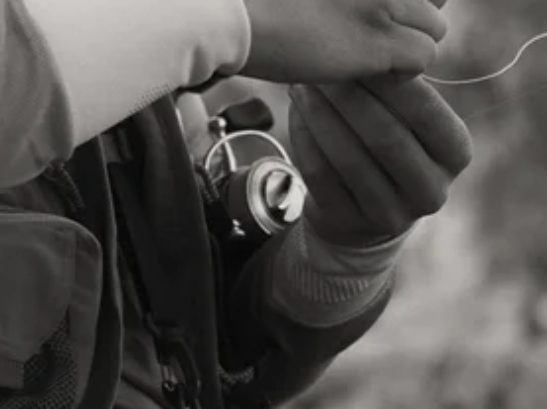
**Question:** Q: distance between the vest flap pocket at (16,289) and the spinning reel at (253,180), in m?
**Answer:** 0.27 m

**Question:** Which is closest to the camera between the spinning reel and the vest flap pocket at (16,289)?
**Answer:** The vest flap pocket

